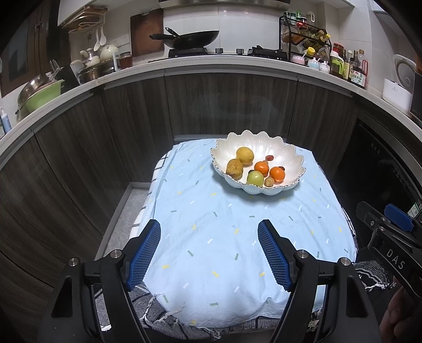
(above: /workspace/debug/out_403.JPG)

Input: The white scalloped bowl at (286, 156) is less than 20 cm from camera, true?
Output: no
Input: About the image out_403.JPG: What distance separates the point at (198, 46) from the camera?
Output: 66.0 cm
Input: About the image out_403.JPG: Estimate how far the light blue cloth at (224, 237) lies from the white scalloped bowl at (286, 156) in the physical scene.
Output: 34.0 cm
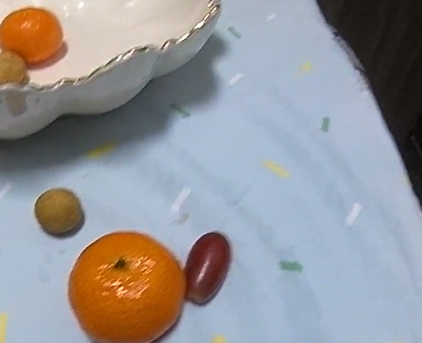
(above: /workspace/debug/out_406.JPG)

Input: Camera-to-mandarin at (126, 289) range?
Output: 13.7 cm
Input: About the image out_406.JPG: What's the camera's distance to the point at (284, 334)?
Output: 16.6 cm
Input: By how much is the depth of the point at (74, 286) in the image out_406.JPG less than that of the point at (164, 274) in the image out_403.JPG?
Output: 12.5 cm
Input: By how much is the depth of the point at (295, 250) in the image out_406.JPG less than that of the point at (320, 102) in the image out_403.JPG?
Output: 37.9 cm
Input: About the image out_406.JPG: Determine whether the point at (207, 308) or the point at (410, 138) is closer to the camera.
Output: the point at (207, 308)
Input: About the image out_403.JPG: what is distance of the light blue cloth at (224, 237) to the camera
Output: 33.2 cm
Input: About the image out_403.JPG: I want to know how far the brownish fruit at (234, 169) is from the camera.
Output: 43.9 cm
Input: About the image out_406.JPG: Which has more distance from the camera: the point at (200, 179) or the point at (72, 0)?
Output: the point at (72, 0)
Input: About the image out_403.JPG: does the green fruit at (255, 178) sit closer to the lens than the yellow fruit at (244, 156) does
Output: yes
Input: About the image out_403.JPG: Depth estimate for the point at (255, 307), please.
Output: 21.5 cm
